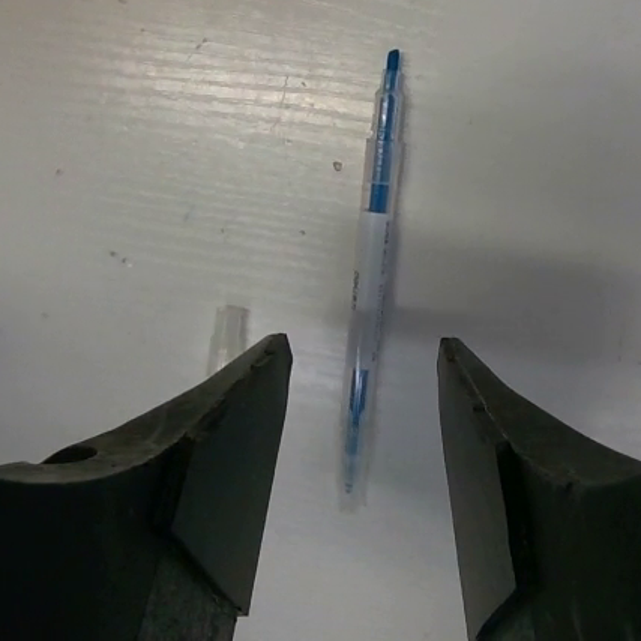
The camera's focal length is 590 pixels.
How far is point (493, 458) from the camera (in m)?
0.076
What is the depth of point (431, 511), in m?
0.198
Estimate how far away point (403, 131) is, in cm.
17.0
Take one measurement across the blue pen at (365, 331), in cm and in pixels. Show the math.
Physical span ≈ 14.3 cm
Edge pixels: (348, 499), (394, 49)
Span in pixels = sqrt((394 - 348)^2 + (499 - 49)^2) = 452 px
